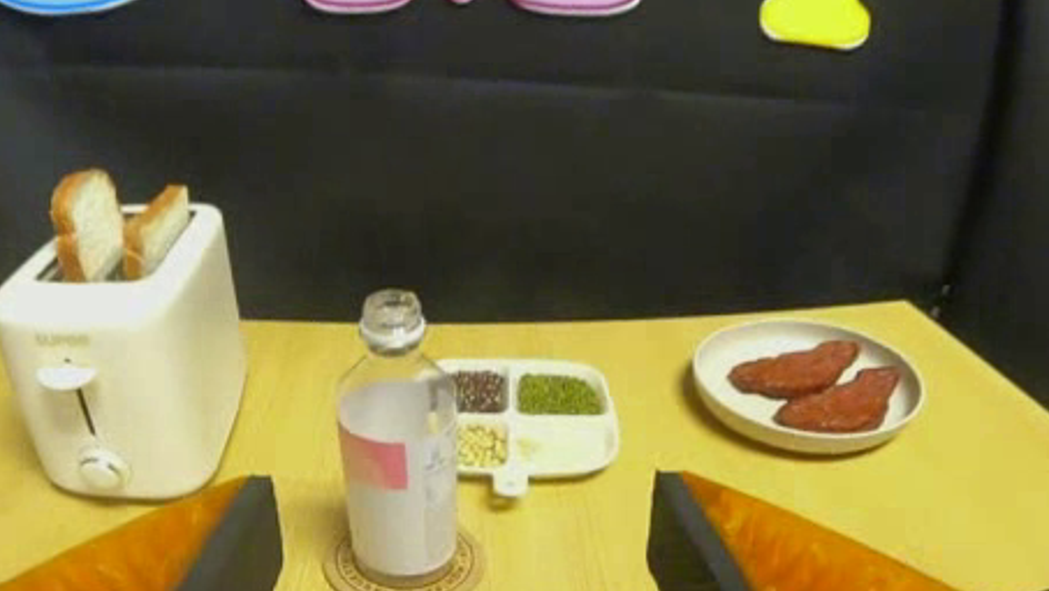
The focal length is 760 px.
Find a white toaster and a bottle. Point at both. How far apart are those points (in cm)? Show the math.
White toaster: at (116, 348), depth ≈ 37.4 cm
Bottle: at (394, 390), depth ≈ 32.7 cm
Difference in the image plane ≈ 16.1 cm
Depth difference = 37.4 - 32.7 = 4.7 cm
Straight-line distance = √(difference in the image plane² + depth difference²) = √(16.1² + 4.7²) = 16.8 cm
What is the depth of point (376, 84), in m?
0.731
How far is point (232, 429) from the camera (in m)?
0.515
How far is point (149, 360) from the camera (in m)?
0.387
